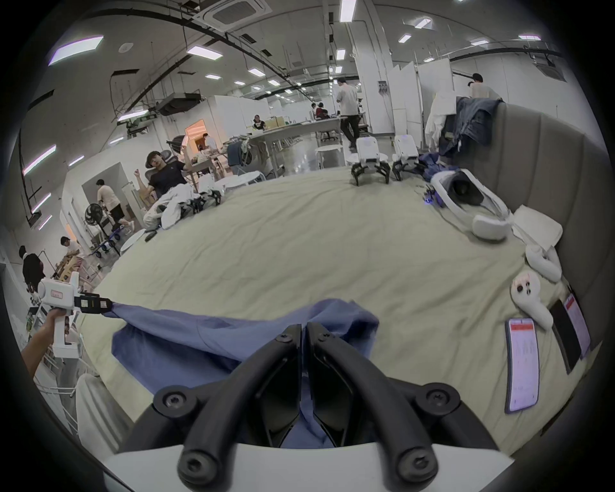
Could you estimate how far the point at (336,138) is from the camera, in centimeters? I'd say 531 cm.
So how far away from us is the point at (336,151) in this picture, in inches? About 70 in from the camera.
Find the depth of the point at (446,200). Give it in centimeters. 38 cm.
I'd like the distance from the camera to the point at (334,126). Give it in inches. It's about 74 in away.
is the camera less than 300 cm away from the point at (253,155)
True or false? True.
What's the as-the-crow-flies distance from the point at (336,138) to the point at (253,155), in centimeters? Around 415 cm.
